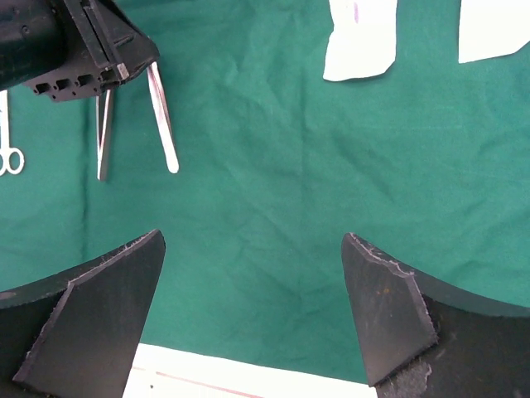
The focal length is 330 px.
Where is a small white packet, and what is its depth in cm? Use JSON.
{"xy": [361, 46], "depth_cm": 24.4}
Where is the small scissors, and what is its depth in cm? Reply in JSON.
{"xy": [6, 151], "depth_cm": 36.6}
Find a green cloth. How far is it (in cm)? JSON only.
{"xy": [409, 159], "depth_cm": 23.8}
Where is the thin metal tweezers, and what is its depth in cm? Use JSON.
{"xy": [102, 138], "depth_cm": 32.0}
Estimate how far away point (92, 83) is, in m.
0.212
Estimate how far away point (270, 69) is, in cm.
27.0
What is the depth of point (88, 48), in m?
0.191
